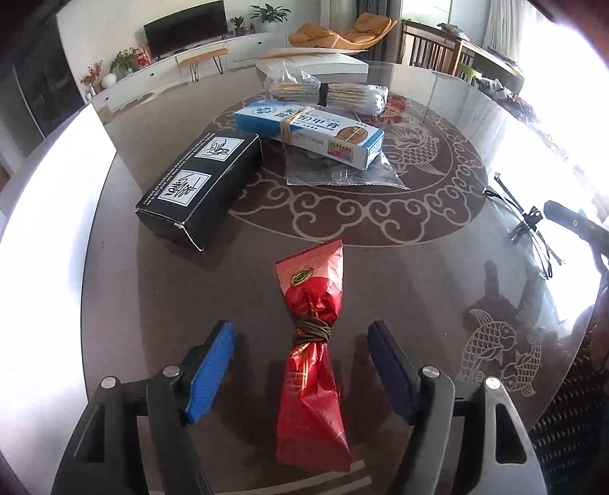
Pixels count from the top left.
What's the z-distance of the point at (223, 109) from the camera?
268 millimetres
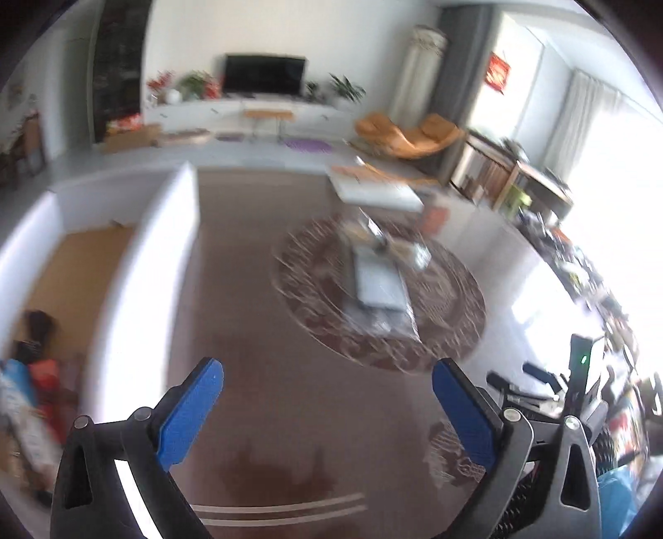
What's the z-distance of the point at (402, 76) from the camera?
2003 millimetres
